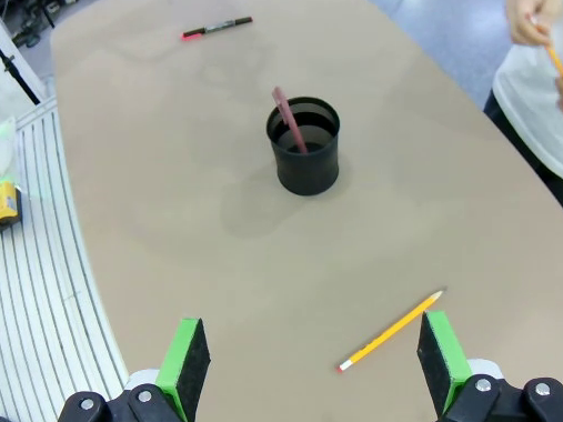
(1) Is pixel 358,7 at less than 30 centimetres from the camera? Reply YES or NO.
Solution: NO
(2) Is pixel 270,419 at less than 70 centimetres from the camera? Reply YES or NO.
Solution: YES
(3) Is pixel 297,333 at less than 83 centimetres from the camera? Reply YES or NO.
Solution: YES
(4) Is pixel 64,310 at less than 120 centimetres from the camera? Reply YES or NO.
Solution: YES
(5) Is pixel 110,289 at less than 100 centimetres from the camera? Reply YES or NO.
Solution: YES
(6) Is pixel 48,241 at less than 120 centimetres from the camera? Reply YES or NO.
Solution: YES
